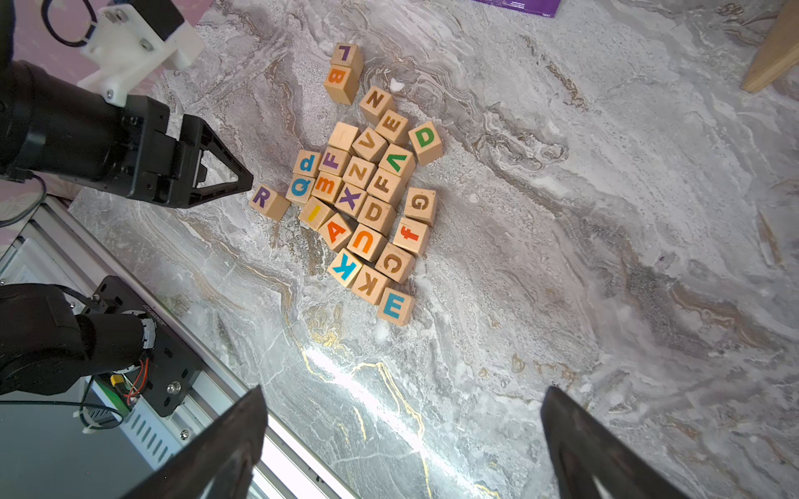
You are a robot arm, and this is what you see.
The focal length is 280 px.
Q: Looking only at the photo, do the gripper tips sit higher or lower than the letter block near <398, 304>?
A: lower
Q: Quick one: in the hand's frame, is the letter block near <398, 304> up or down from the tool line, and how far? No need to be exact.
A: 9 centimeters down
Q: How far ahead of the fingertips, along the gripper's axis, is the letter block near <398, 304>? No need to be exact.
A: 16 centimeters
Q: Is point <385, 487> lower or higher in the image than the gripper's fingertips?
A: lower
